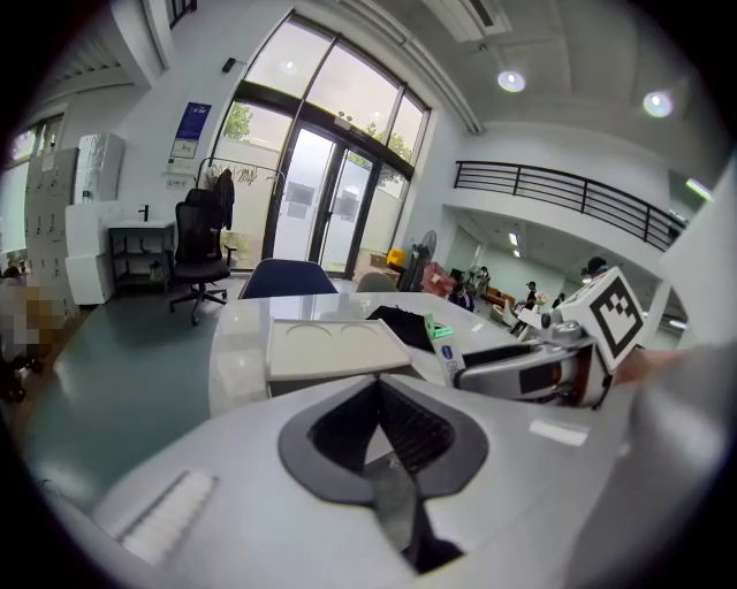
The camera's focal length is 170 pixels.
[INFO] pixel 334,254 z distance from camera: 302.2 cm
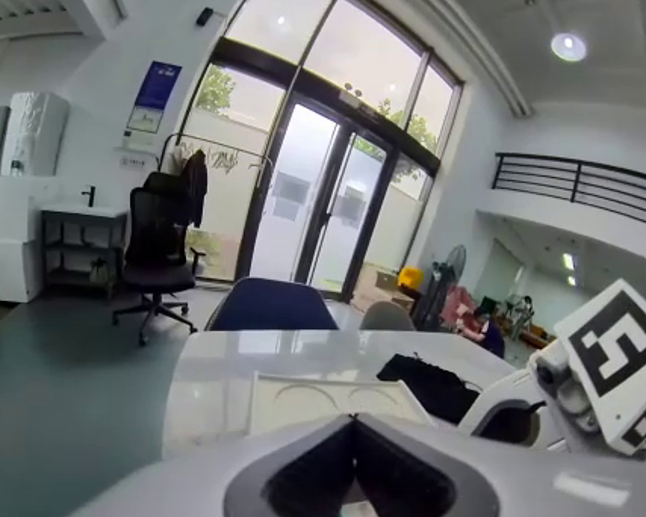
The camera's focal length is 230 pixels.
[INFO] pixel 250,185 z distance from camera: 246.2 cm
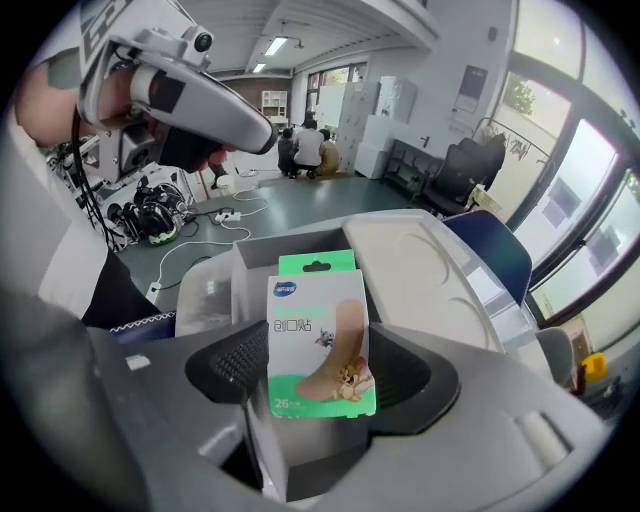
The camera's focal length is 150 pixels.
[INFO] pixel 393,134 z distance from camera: 179.3 cm
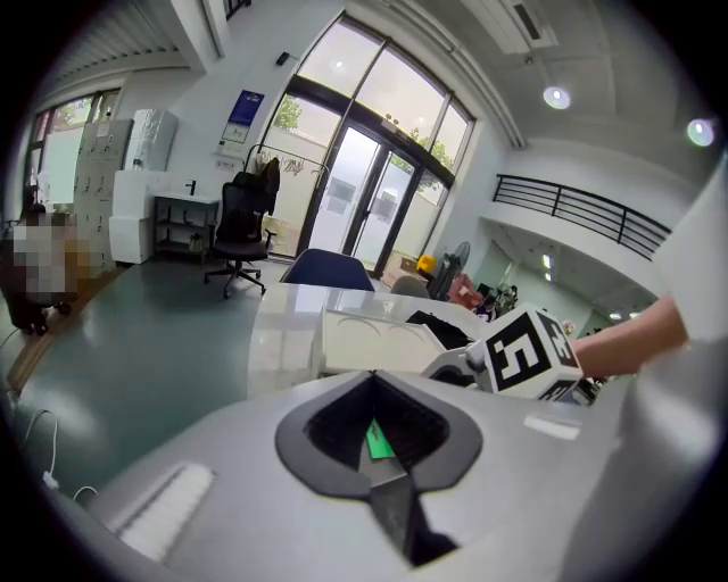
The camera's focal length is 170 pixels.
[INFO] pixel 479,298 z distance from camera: 287.6 cm
